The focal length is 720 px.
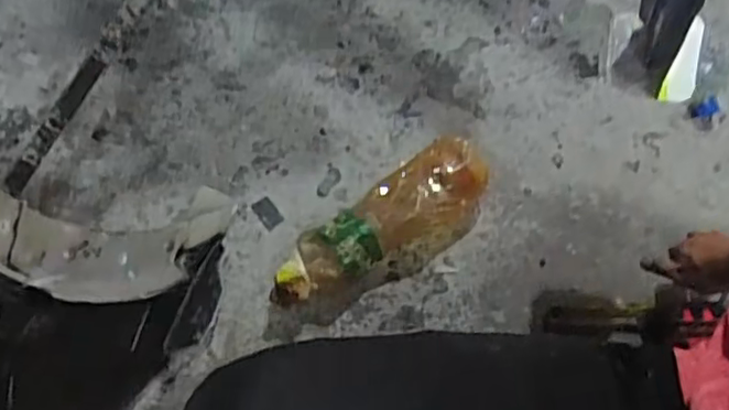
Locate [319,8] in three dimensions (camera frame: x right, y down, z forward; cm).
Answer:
(-7.1, -31.2, 113.5)

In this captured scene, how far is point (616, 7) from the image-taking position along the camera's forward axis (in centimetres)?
114.8

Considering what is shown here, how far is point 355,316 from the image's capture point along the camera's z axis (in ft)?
2.91

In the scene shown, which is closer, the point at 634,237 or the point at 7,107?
the point at 634,237

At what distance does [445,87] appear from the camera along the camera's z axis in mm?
1059

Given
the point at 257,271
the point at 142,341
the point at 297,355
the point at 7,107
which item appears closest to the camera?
the point at 297,355

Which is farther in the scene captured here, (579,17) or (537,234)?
(579,17)

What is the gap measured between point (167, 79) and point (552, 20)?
597 millimetres

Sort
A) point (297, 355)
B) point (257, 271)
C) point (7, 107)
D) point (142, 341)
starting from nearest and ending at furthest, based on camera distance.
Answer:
point (297, 355) → point (142, 341) → point (257, 271) → point (7, 107)

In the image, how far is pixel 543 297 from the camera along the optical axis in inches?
35.29

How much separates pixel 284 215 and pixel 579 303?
393 mm

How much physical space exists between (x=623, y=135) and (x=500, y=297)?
1.022 ft

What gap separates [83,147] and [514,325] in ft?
2.06

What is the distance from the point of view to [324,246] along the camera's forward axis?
2.815ft

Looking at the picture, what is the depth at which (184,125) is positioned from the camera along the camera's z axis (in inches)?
39.89

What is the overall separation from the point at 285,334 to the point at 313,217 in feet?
0.52

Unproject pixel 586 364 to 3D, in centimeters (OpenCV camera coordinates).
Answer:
(15.7, 11.3, 50.8)

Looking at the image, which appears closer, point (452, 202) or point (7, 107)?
point (452, 202)

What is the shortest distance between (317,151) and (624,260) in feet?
1.41

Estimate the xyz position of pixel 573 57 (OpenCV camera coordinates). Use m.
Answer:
(0.319, -0.225, 1.095)

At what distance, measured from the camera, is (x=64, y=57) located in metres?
1.07

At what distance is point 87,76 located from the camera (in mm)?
824

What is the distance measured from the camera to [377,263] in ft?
2.96
